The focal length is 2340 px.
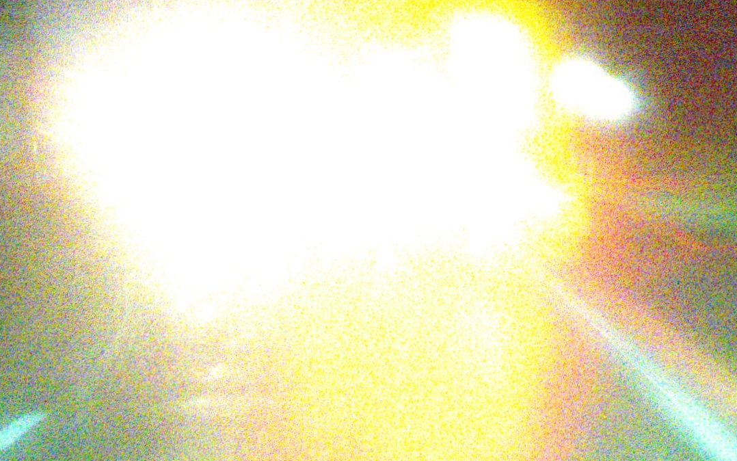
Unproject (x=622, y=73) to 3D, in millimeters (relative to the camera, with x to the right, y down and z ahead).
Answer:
(5964, -3666, 54869)

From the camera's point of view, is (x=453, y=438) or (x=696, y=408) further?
(x=696, y=408)

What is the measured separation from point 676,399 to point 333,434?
2.49m

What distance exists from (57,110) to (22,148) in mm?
989

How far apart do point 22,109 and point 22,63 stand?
0.85 m

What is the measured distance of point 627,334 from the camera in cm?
1689

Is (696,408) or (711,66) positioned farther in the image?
(711,66)

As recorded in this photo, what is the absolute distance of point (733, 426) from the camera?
11764mm

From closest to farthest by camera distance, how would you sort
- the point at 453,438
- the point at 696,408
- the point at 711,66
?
the point at 453,438 → the point at 696,408 → the point at 711,66

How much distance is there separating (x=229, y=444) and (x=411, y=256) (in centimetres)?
1255

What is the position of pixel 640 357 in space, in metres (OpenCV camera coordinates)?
(1.83, 0.85, 15.72)

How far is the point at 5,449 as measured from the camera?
11.4 meters

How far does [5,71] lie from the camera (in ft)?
142

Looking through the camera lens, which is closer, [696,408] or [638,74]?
[696,408]

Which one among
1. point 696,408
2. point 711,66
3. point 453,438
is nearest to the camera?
point 453,438

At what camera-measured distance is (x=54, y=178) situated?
43606 mm

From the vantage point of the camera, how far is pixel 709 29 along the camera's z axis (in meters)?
54.5

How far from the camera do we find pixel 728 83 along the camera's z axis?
54.6m

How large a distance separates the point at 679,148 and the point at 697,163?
0.65 metres

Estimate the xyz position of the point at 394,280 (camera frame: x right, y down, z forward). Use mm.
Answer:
(272, 508, 23908)

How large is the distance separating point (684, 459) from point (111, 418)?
335 centimetres

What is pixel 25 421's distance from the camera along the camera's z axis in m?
12.0

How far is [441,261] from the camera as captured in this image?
78.2 ft
